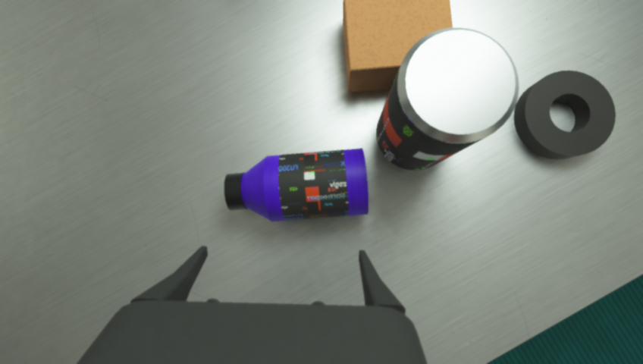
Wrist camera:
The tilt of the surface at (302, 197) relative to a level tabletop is 24 degrees.
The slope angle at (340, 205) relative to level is 45 degrees.
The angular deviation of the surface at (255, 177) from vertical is 52 degrees.
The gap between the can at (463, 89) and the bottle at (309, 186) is 0.7 inches.
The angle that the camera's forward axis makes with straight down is 6 degrees.
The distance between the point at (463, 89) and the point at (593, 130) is 6.8 inches.
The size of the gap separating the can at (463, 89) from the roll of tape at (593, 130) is 2.1 inches.
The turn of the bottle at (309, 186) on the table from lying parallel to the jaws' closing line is 6 degrees.
